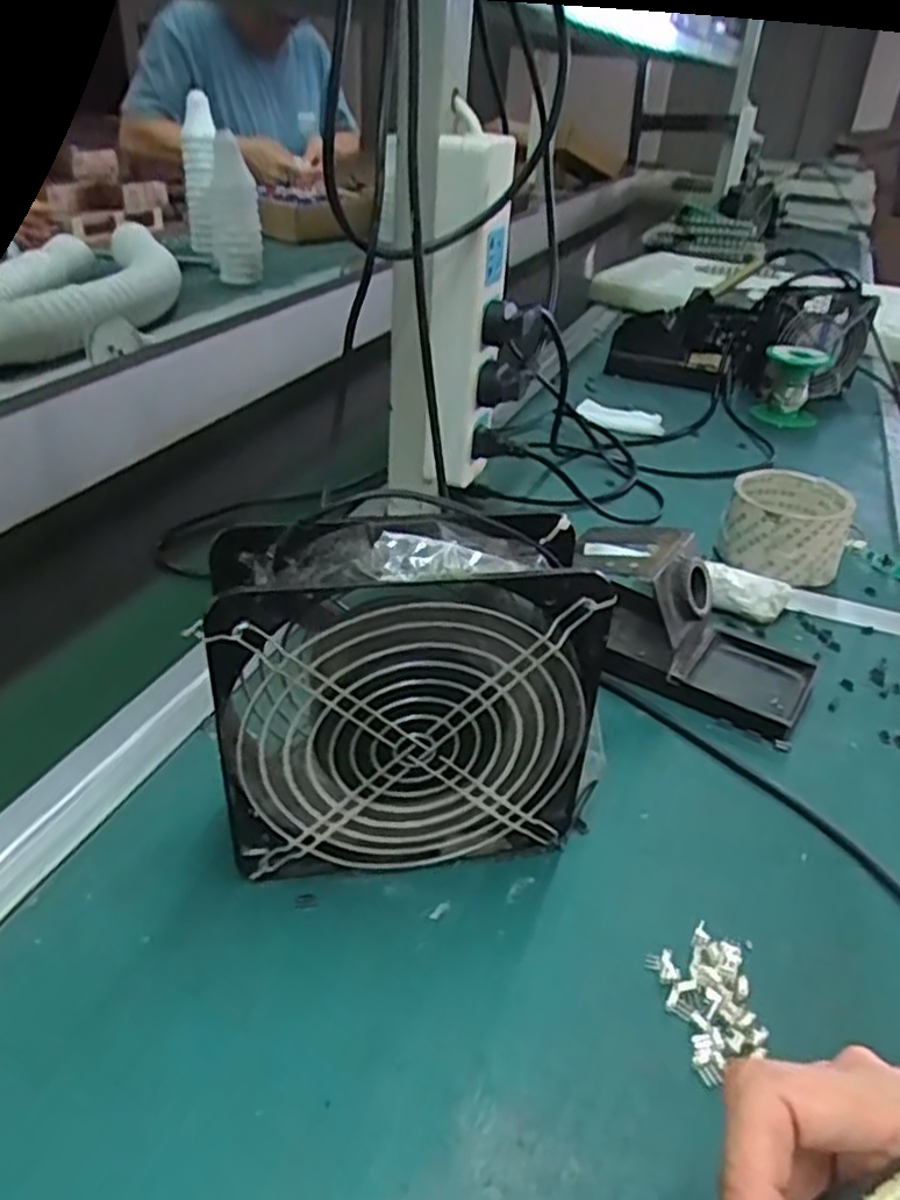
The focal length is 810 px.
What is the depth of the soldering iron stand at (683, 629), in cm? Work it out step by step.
Opposite edges: (574, 564), (816, 668)
True size ~ 15.8 cm
Size in pixels = sqrt((816 - 574)**2 + (668 - 564)**2) = 263 px
Depth = focal length * true size / size in pixels = 810 * 15.8 / 263 = 48.7 cm
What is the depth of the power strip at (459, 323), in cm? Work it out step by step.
Opposite edges: (473, 114), (452, 486)
True size ~ 25.3 cm
Size in pixels = sqrt((473 - 452)**2 + (486 - 114)**2) = 373 px
Depth = focal length * true size / size in pixels = 810 * 25.3 / 373 = 54.9 cm
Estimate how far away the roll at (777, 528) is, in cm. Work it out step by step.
Opposite edges: (727, 506), (846, 544)
True size ~ 9.2 cm
Size in pixels = sqrt((846 - 727)**2 + (544 - 506)**2) = 125 px
Depth = focal length * true size / size in pixels = 810 * 9.2 / 125 = 59.6 cm
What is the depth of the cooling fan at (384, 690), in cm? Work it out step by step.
Opposite edges: (200, 631), (608, 631)
True size ~ 17.2 cm
Size in pixels = 608 - 200 = 408 px
Depth = focal length * true size / size in pixels = 810 * 17.2 / 408 = 34.1 cm
